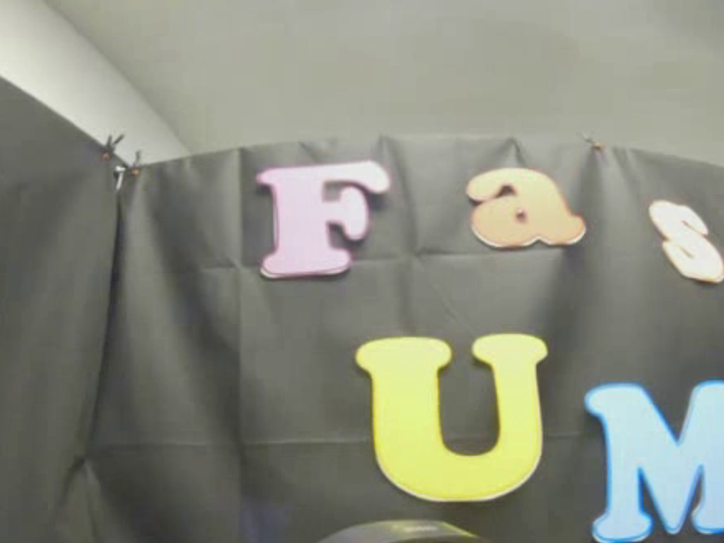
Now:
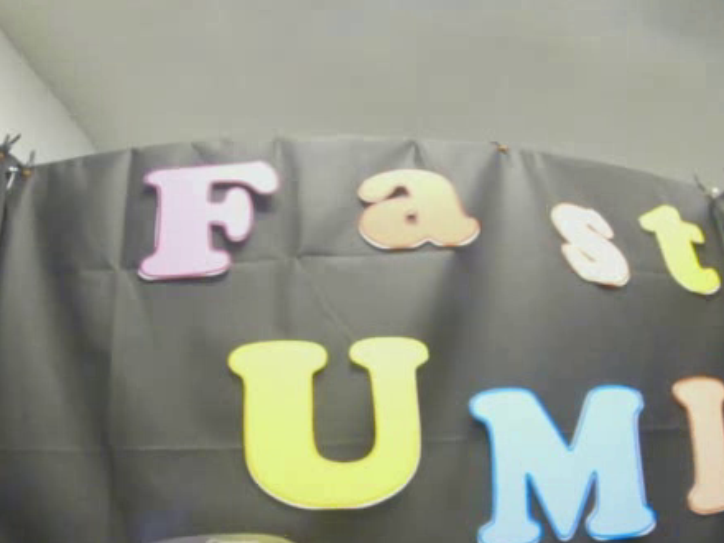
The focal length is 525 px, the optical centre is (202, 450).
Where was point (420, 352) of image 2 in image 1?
[539, 349]
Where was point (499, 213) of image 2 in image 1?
[600, 210]
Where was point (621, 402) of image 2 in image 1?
out of view
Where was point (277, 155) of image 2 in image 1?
[384, 154]
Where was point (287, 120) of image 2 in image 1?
[385, 120]
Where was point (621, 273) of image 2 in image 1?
[717, 270]
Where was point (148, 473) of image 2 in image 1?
[282, 466]
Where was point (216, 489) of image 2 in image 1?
[346, 482]
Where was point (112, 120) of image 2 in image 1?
[207, 122]
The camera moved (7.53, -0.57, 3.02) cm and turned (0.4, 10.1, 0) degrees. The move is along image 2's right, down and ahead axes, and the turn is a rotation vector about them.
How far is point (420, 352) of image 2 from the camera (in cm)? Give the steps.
Match in image 1: (539, 349)
Lens distortion: too large to triangulate
Depth by eye ≈ 90.1 cm
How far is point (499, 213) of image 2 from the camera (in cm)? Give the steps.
Match in image 1: (600, 210)
Lens distortion: too large to triangulate
Depth by eye ≈ 94.8 cm
